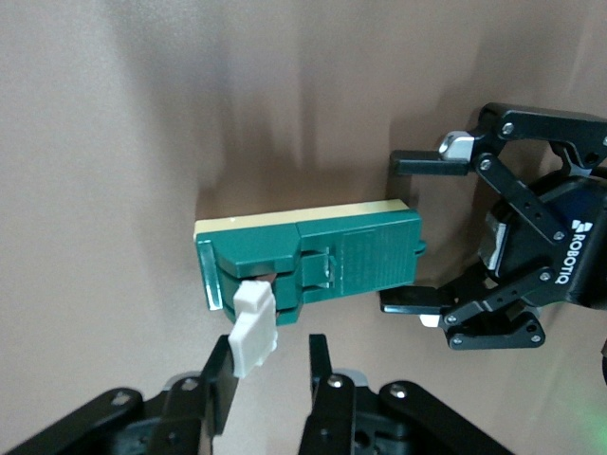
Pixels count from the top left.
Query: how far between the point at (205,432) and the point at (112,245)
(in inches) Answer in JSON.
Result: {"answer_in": 5.4}
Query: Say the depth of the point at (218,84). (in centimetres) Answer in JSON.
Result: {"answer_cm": 17.1}
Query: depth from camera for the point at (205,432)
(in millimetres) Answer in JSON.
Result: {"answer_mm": 92}
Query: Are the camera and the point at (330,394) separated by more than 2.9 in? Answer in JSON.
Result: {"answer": true}
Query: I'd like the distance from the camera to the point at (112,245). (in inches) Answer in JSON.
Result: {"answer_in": 7.7}
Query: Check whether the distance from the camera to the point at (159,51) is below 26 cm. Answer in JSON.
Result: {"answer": true}
